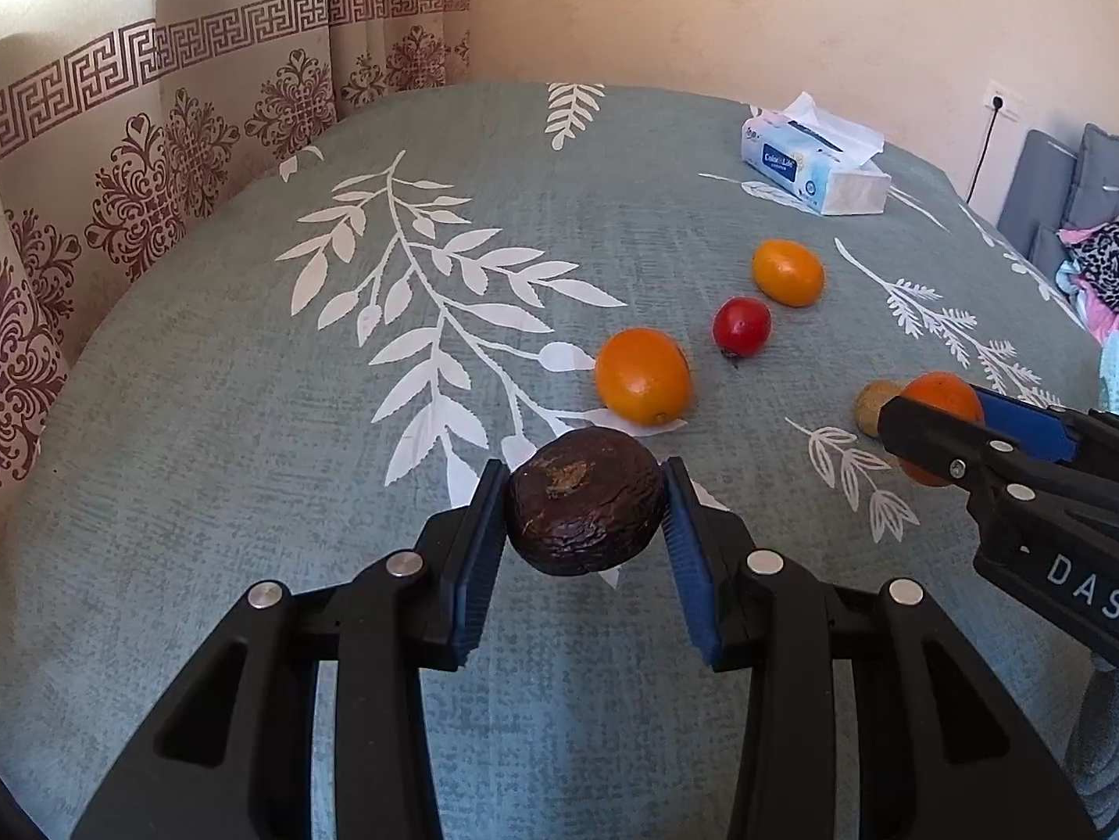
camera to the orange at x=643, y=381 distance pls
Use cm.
It's 17.9cm away.

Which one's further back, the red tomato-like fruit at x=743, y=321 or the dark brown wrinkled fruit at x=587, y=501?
Probably the red tomato-like fruit.

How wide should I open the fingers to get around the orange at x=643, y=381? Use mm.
Maybe 37mm.

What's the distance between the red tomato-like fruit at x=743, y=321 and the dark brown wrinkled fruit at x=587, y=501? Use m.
About 0.142m.

